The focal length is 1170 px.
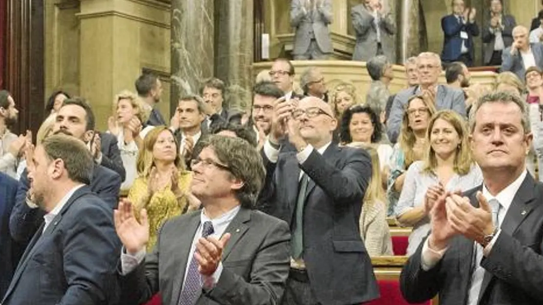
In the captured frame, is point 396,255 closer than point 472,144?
No

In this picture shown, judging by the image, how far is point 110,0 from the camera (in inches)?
411

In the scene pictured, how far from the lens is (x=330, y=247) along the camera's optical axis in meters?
4.19

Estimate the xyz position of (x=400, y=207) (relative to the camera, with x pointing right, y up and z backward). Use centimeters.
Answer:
(58, -25, -528)

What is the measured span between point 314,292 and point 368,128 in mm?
2081

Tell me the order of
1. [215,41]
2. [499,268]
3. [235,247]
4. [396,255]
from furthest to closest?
1. [215,41]
2. [396,255]
3. [235,247]
4. [499,268]

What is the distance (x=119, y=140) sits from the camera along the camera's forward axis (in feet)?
22.9

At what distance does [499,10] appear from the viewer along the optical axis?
14.5m

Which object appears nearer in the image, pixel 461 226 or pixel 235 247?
pixel 461 226

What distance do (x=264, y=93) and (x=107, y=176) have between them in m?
1.47

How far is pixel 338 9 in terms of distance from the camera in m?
14.1

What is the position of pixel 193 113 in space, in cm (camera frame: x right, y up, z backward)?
(-43, 22, -642)

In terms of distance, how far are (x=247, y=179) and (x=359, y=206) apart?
99 centimetres

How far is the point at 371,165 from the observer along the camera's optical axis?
14.6 feet

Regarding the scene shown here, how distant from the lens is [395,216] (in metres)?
5.73

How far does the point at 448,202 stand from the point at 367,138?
11.0 feet

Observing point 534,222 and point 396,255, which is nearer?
point 534,222

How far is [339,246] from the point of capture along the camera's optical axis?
4165mm

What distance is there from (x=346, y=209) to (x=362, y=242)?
135 millimetres

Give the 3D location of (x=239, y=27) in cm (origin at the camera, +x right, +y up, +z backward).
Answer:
(-29, 113, -1058)

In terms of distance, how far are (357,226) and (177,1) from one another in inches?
240

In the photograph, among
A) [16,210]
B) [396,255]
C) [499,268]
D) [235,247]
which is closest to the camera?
[499,268]

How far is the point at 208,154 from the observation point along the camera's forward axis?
336cm
